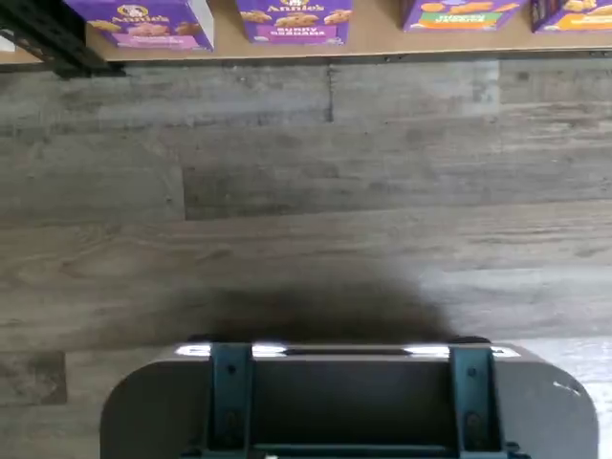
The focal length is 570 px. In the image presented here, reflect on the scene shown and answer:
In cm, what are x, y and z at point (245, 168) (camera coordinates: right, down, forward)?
(-10.9, -11.2, 90.8)

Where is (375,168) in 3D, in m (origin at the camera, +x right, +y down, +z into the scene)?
(0.096, -0.112, 0.907)

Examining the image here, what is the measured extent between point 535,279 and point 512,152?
7.97 inches

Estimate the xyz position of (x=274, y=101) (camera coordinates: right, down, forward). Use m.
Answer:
(-0.062, -0.217, 0.909)

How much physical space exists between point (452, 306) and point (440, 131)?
0.275 meters

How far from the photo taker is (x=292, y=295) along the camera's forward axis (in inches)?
35.71

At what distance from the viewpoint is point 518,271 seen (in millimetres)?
908

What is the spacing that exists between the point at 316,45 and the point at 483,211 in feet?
1.181

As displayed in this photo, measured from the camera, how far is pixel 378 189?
0.907m

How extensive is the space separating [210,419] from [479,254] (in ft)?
1.755

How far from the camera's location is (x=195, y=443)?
0.563 meters

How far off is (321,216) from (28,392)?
1.758 feet

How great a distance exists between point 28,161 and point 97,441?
451mm

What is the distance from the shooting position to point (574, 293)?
0.908 m

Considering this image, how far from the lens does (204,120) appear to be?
2.981 ft

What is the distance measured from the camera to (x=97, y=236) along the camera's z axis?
91.1 centimetres

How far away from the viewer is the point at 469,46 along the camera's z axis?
2.752ft

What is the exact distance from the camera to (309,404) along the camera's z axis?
0.576 meters
